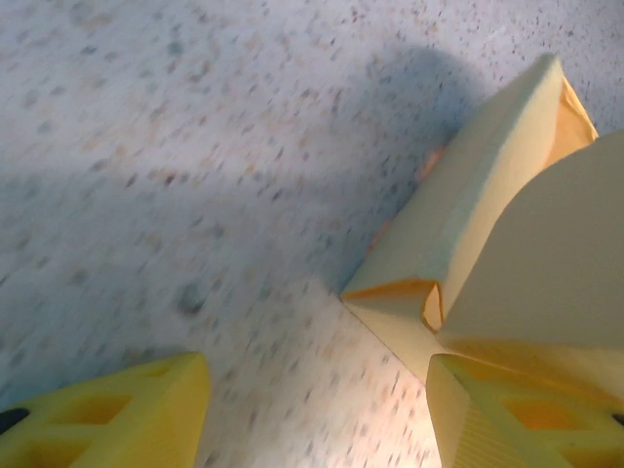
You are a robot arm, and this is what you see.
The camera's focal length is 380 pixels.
Of point <60, 17> and point <422, 174>, the more distant from the viewpoint is point <422, 174>.
Measured from the camera, point <268, 239> is 0.113 m away.
Point <223, 148> sits 0.111 m from the camera.
The distance from the camera to point <288, 56> is 0.128 m.
Point <288, 56> lies at a distance from point <281, 157> of about 0.037 m.
The distance of point <60, 17> from point <422, 174> is about 0.125 m.
The camera's distance to point <281, 157> comes out to 0.120 m.
